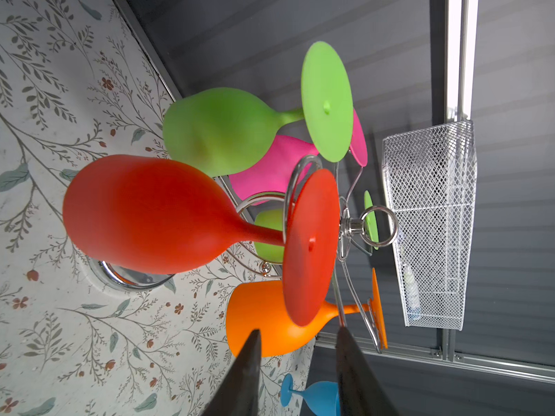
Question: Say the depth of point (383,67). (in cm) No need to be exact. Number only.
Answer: 34

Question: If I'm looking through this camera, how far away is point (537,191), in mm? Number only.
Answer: 351

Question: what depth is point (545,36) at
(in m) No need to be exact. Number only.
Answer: 0.25

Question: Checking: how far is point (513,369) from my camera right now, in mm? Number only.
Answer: 626

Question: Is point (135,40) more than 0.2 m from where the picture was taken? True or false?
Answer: true

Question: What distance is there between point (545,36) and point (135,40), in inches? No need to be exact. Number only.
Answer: 23

